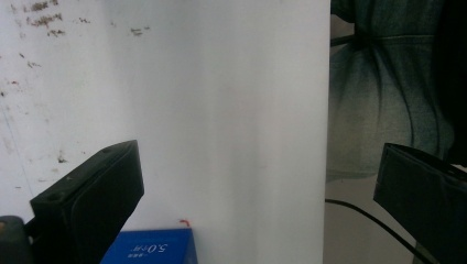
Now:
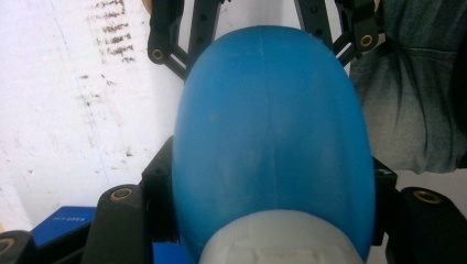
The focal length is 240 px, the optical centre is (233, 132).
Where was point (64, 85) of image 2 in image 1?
out of view
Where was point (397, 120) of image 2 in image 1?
[379, 113]
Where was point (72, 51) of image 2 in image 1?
out of view
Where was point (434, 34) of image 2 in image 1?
[408, 19]
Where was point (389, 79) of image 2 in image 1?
[366, 71]
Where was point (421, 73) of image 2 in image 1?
[399, 61]
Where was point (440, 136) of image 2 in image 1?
[425, 128]
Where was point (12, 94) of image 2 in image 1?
out of view
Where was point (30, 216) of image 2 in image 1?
out of view
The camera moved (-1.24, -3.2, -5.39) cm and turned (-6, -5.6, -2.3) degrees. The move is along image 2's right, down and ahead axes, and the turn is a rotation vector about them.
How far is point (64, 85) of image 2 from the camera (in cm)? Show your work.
In image 1: out of view, so can't triangulate
Estimated depth ≈ 27.6 cm
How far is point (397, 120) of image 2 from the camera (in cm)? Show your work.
In image 1: (379, 113)
Lens distortion: small
With the camera's turn undone = (379, 113) rotated by (6, 5.6, 2.3) degrees = (417, 92)
Shift in y = 92 − 120 = -28 px
Pixels from centre = 92 − 132 = -40 px
Depth = (focal length × move down − pixels from centre × move ahead) / shift = (240 × (-3.2) − (-40) × (-5.39)) / (-28) = (-768 − 215.6) / (-28) = -983.6 / (-28) = 35.1 cm
